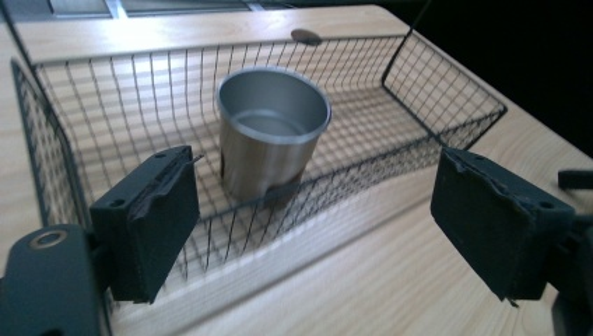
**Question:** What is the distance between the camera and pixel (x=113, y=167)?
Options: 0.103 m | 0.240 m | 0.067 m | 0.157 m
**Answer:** 0.240 m

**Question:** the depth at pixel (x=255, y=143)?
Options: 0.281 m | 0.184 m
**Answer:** 0.184 m

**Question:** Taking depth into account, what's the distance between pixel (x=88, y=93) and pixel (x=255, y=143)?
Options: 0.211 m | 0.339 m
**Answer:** 0.211 m

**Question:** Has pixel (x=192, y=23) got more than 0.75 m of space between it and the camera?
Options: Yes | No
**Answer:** No

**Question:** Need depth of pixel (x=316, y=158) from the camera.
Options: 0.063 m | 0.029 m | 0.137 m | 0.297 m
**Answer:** 0.297 m

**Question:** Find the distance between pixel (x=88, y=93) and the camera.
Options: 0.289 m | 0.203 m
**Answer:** 0.289 m

